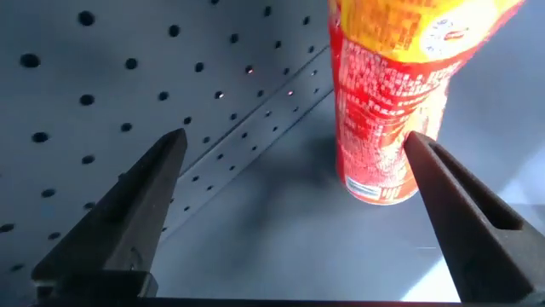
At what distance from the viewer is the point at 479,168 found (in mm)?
207

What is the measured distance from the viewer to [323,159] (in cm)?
23.3

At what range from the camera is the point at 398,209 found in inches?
8.10

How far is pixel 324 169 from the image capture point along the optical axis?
0.229 m

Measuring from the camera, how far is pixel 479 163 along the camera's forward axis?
0.680 feet
